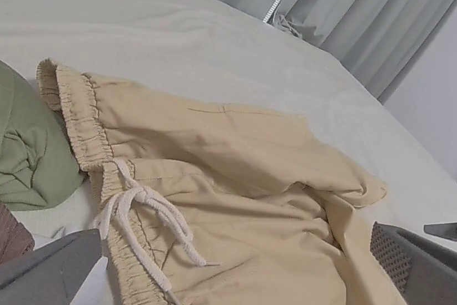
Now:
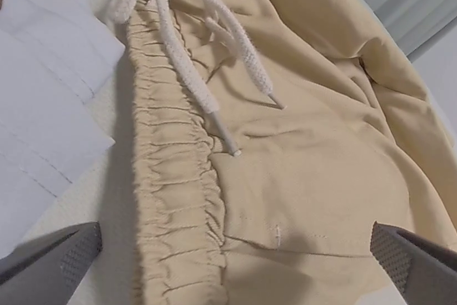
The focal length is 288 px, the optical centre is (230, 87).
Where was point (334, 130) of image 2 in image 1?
[259, 271]
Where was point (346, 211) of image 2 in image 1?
out of view
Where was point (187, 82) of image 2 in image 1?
[149, 272]
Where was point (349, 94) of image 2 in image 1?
[288, 217]
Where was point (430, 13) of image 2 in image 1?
[394, 49]
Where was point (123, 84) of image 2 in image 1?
[112, 279]
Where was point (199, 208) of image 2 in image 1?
out of view
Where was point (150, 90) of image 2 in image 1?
[129, 284]
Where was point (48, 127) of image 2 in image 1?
out of view
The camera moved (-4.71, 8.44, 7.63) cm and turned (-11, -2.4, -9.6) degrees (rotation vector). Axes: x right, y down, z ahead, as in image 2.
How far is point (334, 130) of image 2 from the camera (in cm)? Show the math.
In image 1: (259, 271)
Lens distortion: too large to triangulate
Estimated depth ≈ 15.5 cm
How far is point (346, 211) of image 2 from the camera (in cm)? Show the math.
In image 1: out of view, so can't triangulate
Estimated depth ≈ 12.3 cm
